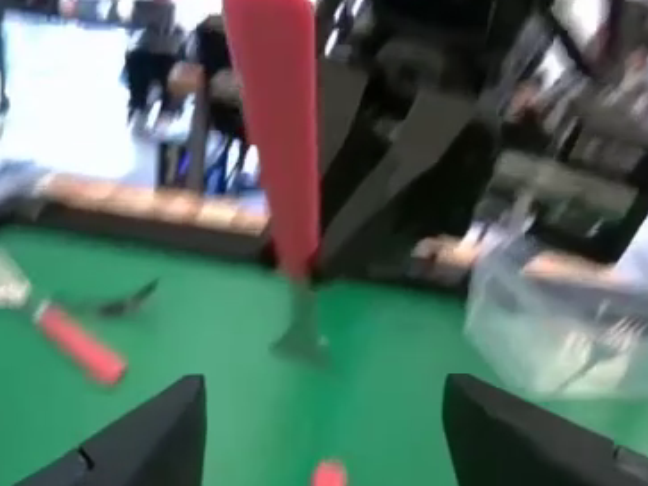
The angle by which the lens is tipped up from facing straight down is 68°.
